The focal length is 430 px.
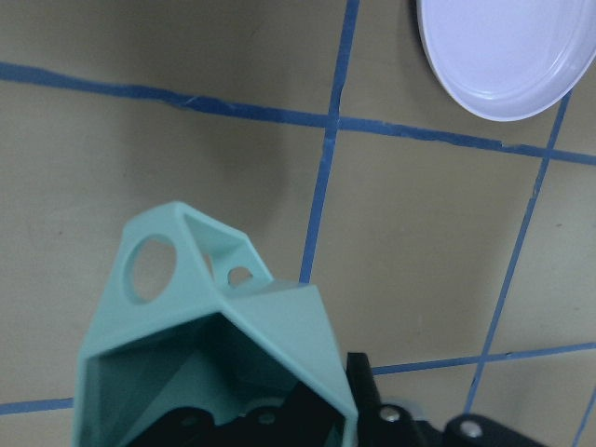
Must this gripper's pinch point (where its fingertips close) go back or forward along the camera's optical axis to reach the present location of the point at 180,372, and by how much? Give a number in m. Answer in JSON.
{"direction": "forward", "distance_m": 0.022}

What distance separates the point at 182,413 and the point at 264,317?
0.039 m

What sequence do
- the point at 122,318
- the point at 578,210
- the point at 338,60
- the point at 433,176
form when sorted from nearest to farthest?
the point at 122,318 → the point at 338,60 → the point at 433,176 → the point at 578,210

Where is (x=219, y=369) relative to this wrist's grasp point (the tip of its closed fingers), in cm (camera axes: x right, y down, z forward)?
(-5.2, 1.3, 5.1)

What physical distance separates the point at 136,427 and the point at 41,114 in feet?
0.678

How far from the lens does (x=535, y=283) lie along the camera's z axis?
0.491 m

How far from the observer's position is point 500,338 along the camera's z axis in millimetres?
500

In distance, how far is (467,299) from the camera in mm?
457

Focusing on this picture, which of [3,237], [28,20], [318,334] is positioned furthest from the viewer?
[3,237]

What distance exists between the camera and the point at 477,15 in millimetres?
345

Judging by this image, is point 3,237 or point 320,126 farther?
point 320,126

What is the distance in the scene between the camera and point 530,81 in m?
0.382

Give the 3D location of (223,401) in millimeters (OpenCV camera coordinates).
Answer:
(-36, 81, 199)

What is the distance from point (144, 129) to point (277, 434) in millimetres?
236

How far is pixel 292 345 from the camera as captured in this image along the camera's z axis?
5.70 inches

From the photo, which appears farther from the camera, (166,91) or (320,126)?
(320,126)

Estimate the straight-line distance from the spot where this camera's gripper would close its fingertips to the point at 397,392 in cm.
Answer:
34.0

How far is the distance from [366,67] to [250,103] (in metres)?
0.096

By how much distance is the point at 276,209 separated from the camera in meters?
0.342

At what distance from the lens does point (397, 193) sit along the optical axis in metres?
0.380

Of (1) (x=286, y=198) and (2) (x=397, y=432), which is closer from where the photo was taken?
(2) (x=397, y=432)

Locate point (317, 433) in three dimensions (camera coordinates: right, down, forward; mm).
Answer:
(4, 52, 107)

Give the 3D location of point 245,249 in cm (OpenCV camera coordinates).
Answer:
(-2.7, 1.2, 21.1)

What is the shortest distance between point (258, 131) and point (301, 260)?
0.376 ft

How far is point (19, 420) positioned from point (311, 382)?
305 mm

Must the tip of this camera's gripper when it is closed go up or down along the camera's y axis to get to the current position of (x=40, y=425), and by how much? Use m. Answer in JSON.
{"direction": "down", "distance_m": 0.096}

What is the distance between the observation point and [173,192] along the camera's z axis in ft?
1.012
